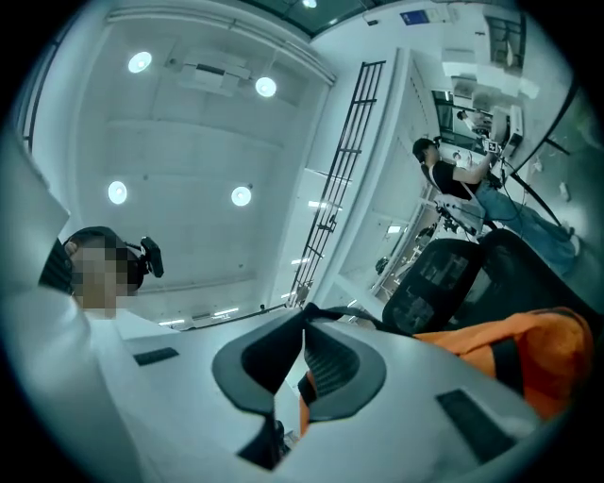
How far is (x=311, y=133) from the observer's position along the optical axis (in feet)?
12.155

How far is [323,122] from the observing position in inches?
136.92

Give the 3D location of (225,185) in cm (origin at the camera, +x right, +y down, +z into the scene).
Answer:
(-255.4, -171.2, 418.8)

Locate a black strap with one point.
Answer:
[377, 324]

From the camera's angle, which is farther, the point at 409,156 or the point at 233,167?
the point at 233,167

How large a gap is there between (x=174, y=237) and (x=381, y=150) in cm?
626.8

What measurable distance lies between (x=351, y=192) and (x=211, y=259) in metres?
5.433

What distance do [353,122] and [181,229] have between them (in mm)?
5933

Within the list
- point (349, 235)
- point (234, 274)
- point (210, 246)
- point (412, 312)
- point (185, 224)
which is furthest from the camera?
point (234, 274)

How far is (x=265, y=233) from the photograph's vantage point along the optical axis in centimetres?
569.5

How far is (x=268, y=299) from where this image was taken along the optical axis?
21.280 ft

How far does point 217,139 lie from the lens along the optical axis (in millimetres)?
3371

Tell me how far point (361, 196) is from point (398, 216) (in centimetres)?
242.0

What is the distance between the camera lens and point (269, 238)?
557.0cm

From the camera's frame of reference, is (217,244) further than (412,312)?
Yes

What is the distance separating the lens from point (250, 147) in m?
4.023

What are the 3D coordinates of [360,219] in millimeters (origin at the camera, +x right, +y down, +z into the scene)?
(1131, -352, 2645)

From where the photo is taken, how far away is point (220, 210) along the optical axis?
14.685 feet

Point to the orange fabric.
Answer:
(528, 349)
